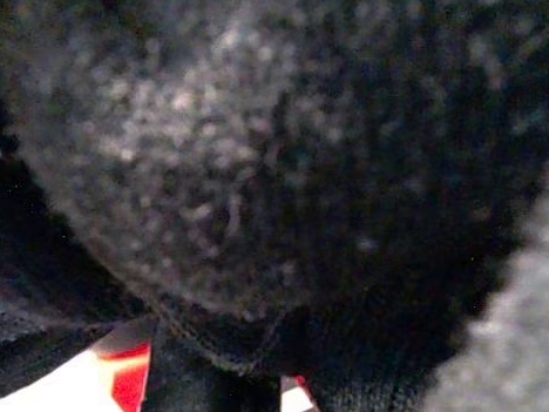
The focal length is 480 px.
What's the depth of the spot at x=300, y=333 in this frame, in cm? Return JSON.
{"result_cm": 5.9}
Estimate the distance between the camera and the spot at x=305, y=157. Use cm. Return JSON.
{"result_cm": 4.6}
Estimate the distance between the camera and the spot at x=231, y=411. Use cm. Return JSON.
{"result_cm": 6.6}
